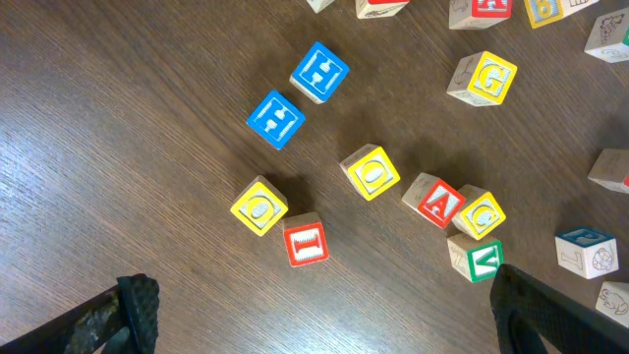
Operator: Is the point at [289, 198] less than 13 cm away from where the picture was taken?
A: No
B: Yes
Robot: A
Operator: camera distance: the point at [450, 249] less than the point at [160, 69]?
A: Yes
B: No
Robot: B
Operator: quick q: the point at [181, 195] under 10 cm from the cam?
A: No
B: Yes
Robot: A
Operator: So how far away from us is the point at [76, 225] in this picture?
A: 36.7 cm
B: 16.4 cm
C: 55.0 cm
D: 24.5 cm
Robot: D
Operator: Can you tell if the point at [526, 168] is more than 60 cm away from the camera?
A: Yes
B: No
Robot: B
